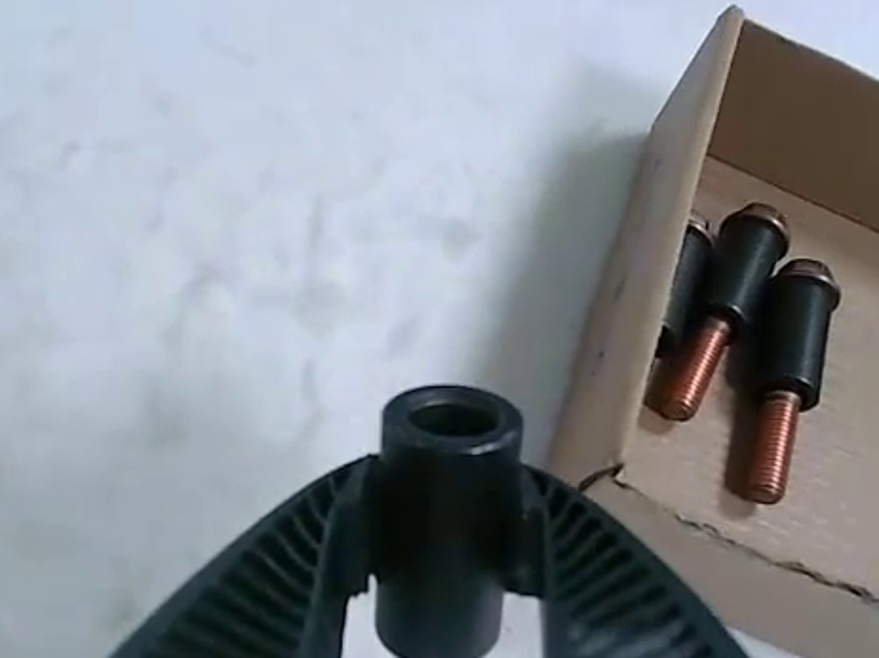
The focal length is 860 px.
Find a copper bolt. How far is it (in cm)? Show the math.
Position in the image: (782, 404)
Edges: (762, 503), (784, 391)
Span in pixels = √((784 - 762)² + (503 - 391)²) = 114 px
True span ≈ 3.1 cm
Depth = focal length · true span / span in pixels = 860 · 3.1 / 114 = 23.4 cm
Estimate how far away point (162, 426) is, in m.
0.194
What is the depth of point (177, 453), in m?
0.192
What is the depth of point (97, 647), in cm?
17.0
